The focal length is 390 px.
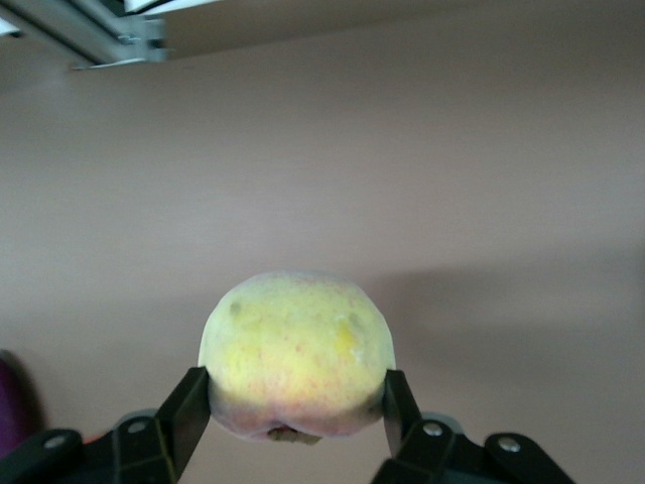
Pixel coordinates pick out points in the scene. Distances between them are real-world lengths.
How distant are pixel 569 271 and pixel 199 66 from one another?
1.145 feet

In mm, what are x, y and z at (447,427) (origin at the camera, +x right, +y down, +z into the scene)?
(36, 53, 112)

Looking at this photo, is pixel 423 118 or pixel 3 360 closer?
pixel 423 118

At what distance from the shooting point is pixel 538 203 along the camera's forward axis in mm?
302

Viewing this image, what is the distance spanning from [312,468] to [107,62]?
0.39 metres

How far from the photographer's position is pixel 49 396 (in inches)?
14.08

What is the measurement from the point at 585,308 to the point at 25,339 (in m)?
0.49

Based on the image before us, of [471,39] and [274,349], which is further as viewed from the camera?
[471,39]

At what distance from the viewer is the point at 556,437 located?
0.987ft

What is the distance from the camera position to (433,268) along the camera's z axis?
31.2cm

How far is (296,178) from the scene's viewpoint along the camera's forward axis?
0.33 metres

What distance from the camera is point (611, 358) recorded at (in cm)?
29.6

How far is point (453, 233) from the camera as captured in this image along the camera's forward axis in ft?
1.02

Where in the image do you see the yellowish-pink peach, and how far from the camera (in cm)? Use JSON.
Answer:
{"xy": [297, 348], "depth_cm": 13.8}

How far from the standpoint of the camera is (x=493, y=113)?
0.31 meters

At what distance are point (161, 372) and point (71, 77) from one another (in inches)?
11.02

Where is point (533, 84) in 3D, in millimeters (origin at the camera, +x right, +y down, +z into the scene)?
(163, -125, 302)
